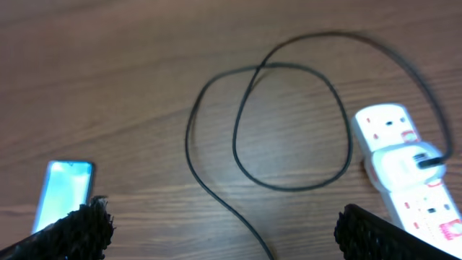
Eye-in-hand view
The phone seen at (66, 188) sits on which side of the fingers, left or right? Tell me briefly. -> left
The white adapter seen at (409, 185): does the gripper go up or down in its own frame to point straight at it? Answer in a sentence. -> It's down in the gripper's frame.
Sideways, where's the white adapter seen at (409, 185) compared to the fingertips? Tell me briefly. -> 7.5 in to the right, roughly.
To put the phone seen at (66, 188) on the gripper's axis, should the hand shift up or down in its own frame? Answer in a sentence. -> You'd move down.
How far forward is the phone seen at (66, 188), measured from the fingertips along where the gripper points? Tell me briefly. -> About 8.3 in along the axis.
